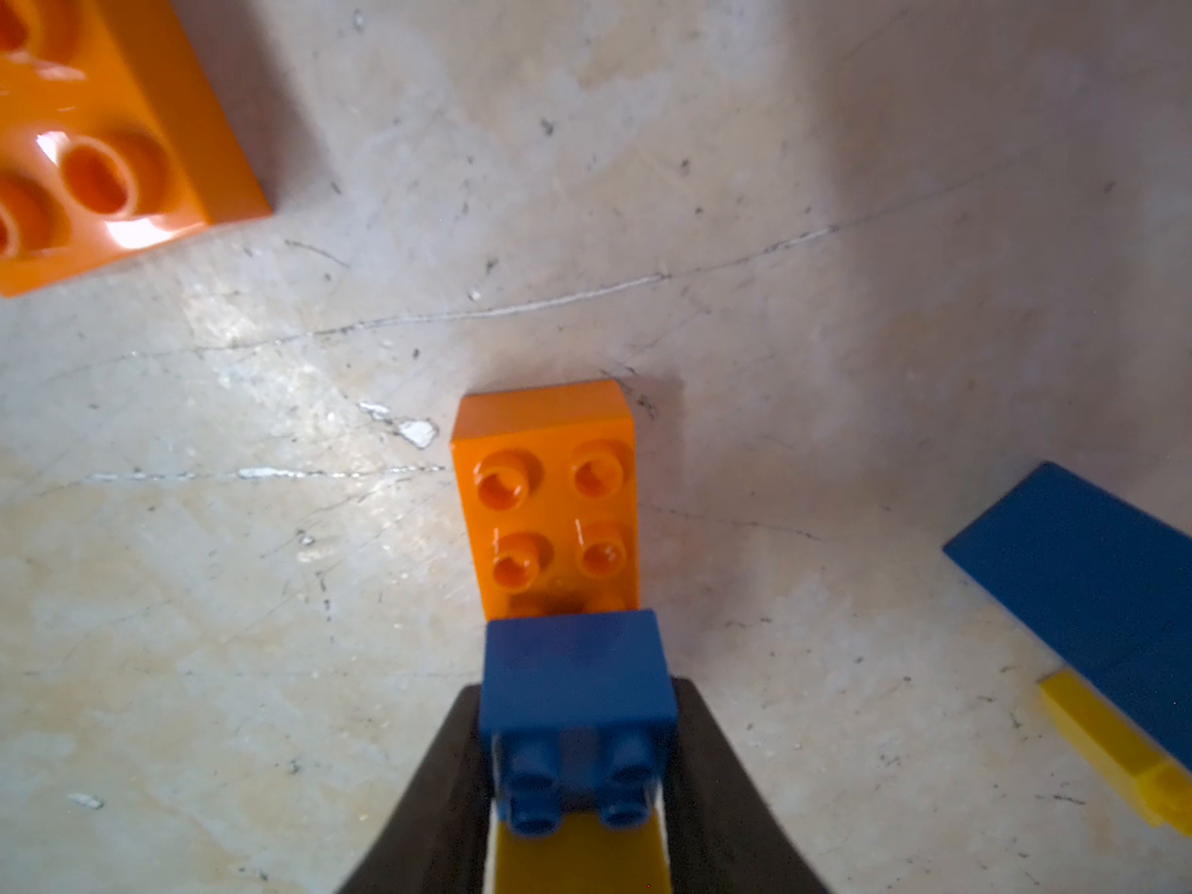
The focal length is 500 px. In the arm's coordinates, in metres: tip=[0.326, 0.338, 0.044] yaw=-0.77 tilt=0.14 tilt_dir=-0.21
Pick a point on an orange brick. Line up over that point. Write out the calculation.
Orange brick: pixel (544, 445)
Going straight down, the gripper lands at: (575, 725)
Offset right in the picture: about -0.005 m
Offset up in the picture: about 0.050 m
Picture right, in the arm's axes = (cos(yaw), sin(yaw)) = (cos(-0.77), sin(-0.77)) = (0.718, -0.696)
Picture up, in the arm's axes = (-sin(yaw), cos(yaw)) = (0.696, 0.718)
Move = offset right * picture right + offset up * picture up = -0.005 * (0.718, -0.696) + 0.050 * (0.696, 0.718) = (0.031, 0.039) m
Target = tip + move = (0.326, 0.338) + (0.031, 0.039) = (0.357, 0.377) m
Length of the move = sqrt(0.031^2 + 0.039^2) = 0.050 m
Lined up to begin with (within 0.02 m)? 0.050 >= 0.02, so no
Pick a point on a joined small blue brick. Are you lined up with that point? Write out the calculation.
Joined small blue brick: pixel (579, 699)
Going straight down, the gripper lands at: (575, 725)
Offset right in the picture: about -0.001 m
Offset up in the picture: about 0.017 m
Picture right, in the arm's axes = (cos(yaw), sin(yaw)) = (cos(-0.77), sin(-0.77)) = (0.718, -0.696)
Picture up, in the arm's axes = (-sin(yaw), cos(yaw)) = (0.696, 0.718)
Move = offset right * picture right + offset up * picture up = -0.001 * (0.718, -0.696) + 0.017 * (0.696, 0.718) = (0.011, 0.013) m
Target = tip + move = (0.326, 0.338) + (0.011, 0.013) = (0.337, 0.351) m
Length of the move = sqrt(0.011^2 + 0.013^2) = 0.017 m
Lined up (within 0.02 m)? 0.017 < 0.02, so yes
